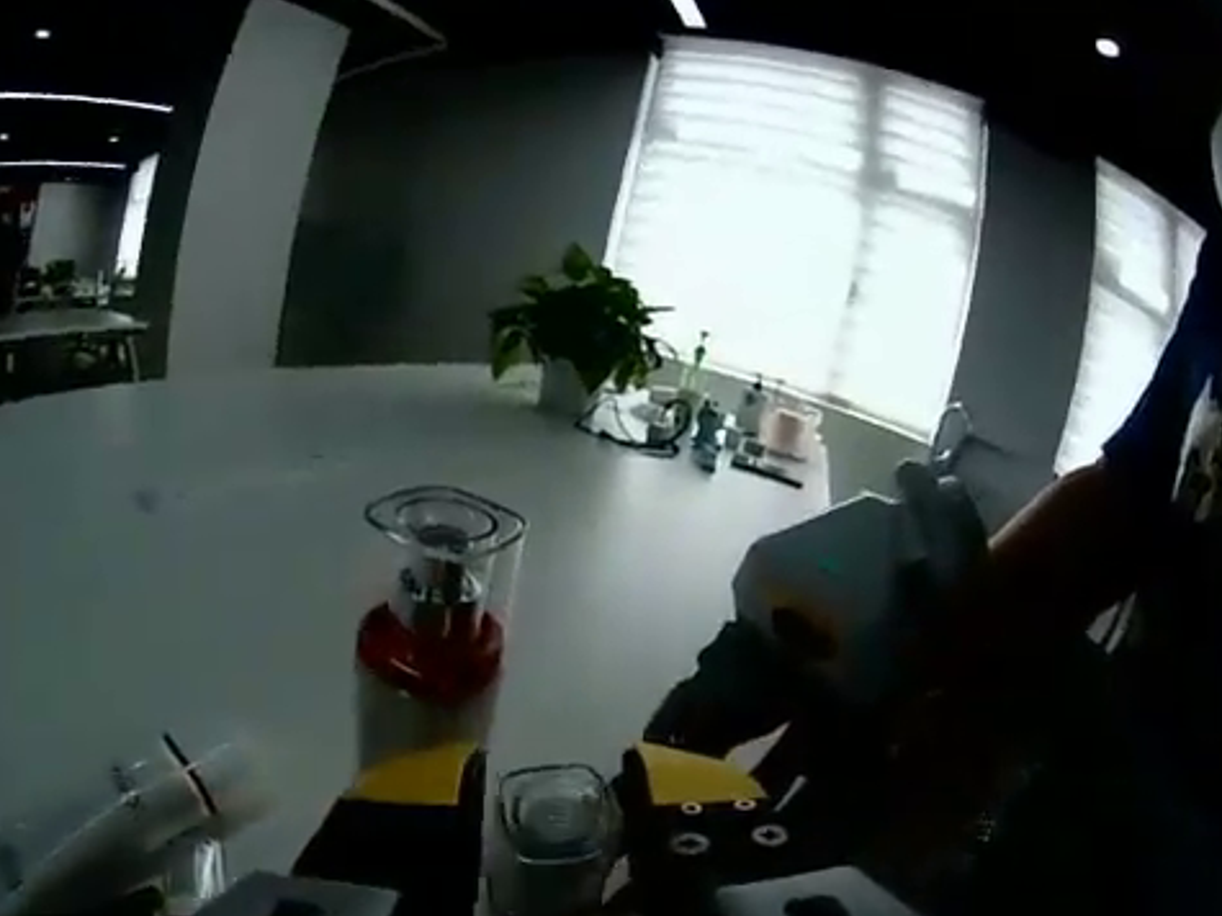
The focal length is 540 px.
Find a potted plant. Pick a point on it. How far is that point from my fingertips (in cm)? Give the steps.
Where the fingertips would meet: at (533, 706), depth ~ 12.4 cm
Potted plant: at (580, 322), depth ~ 108.3 cm
Forward = object depth - fingertip depth = 108.3 - 12.4 = 95.9 cm
Right of the fingertips ~ 7.6 cm
Down from the fingertips ~ -41.1 cm
Straight-line distance = sqrt(forward**2 + right**2 + down**2) = sqrt(95.9**2 + 7.6**2 + (-41.1)**2) = 104.6 cm
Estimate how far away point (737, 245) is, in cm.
211.1
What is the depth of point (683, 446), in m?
1.131
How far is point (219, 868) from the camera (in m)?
0.146
